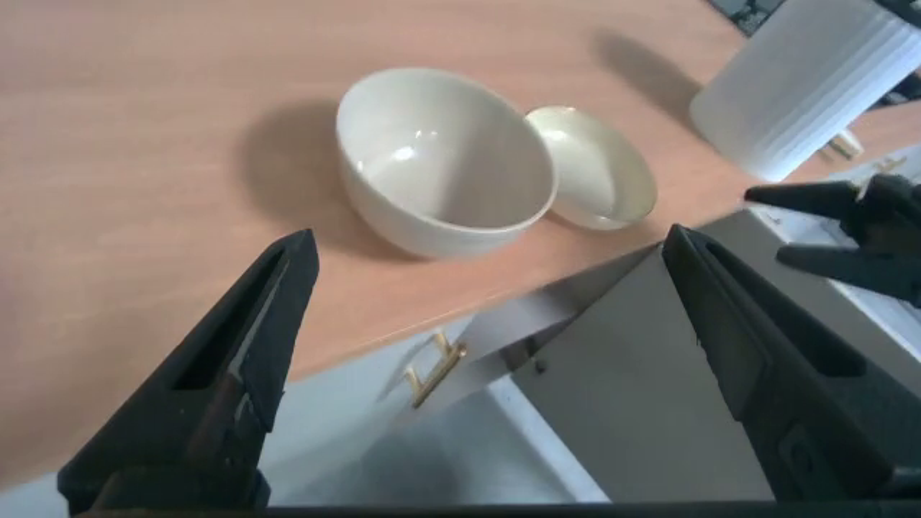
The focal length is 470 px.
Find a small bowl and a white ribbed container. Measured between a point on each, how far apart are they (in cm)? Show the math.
Small bowl: pixel (606, 196), depth ≈ 43.7 cm
White ribbed container: pixel (832, 51), depth ≈ 48.3 cm
Gap across the image ≈ 29.5 cm
Depth gap = 48.3 − 43.7 = 4.6 cm
Total distance = √(gap across the image² + depth gap²) = √(29.5² + 4.6²) = 29.9 cm
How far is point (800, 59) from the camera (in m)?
0.500
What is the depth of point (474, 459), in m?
1.055
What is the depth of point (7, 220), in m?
0.233
